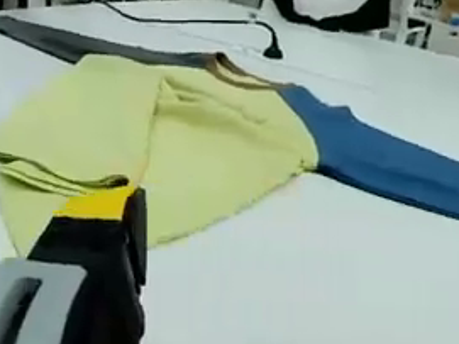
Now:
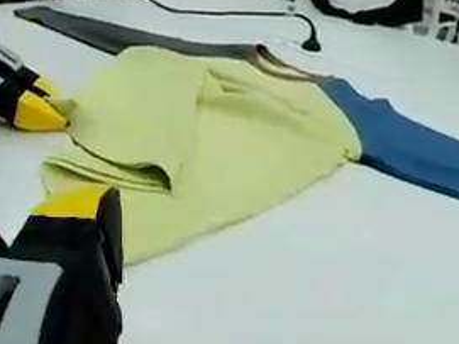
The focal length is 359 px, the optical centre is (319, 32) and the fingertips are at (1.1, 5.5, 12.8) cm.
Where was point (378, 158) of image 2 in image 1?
[336, 167]
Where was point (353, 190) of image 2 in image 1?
[309, 200]
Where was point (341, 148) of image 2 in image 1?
[297, 157]
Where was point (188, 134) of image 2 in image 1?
[141, 144]
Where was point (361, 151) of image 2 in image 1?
[318, 161]
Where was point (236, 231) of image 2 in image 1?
[190, 241]
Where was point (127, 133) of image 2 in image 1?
[77, 143]
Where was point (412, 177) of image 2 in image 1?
[371, 186]
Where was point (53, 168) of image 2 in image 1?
[5, 178]
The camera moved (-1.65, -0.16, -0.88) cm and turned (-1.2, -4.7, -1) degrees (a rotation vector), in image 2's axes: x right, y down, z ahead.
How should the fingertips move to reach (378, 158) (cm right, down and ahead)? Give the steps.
Same point in image 1: (336, 167)
Lens distortion: too large to triangulate
Estimated depth ≈ 31.3 cm
Right of the camera ≈ 5.5 cm
Down from the camera ≈ 11.6 cm
From the fingertips = (right, down, depth) - fingertips = (5.5, 11.6, 31.3) - (1.1, 5.5, 12.8) = (4.4, 6.1, 18.5) cm
Between the fingers? no
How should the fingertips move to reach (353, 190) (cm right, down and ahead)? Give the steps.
Same point in image 1: (309, 200)
Lens distortion: too large to triangulate
Estimated depth ≈ 26.9 cm
Right of the camera ≈ 2.7 cm
Down from the camera ≈ 12.8 cm
From the fingertips = (right, down, depth) - fingertips = (2.7, 12.8, 26.9) - (1.1, 5.5, 12.8) = (1.6, 7.3, 14.1) cm
Between the fingers? no
